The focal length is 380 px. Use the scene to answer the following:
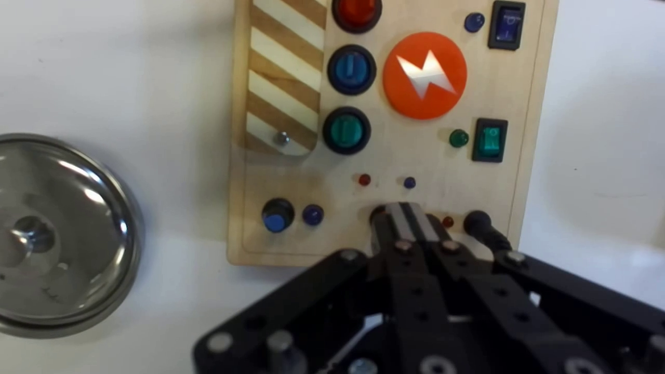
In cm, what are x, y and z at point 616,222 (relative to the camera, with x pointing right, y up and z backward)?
(17.3, -2.1, -23.3)

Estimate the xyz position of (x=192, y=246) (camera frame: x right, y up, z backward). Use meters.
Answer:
(-0.079, -0.033, -0.214)

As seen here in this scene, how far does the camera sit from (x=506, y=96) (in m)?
0.183

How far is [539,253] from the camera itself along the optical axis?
0.760ft

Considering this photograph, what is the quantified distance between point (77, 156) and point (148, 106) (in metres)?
0.045

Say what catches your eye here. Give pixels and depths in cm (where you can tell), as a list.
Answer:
- blue-topped black knob (277, 215): 17.0 cm
- steel lid (62, 234): 17.7 cm
- black cable plug (477, 223)

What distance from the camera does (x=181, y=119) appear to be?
7.99 inches

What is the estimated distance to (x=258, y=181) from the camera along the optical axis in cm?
18.3

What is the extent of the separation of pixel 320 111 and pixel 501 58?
0.089 meters

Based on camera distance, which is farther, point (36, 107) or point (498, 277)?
point (36, 107)

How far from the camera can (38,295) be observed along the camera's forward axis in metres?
0.182

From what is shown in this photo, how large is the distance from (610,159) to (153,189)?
26.3 centimetres

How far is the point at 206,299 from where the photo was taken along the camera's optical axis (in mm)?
219

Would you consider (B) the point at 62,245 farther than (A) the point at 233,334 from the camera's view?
Yes

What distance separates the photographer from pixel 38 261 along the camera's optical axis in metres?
0.176

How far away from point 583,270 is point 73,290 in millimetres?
285

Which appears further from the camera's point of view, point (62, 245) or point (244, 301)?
point (244, 301)

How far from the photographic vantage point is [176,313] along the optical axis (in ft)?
0.718
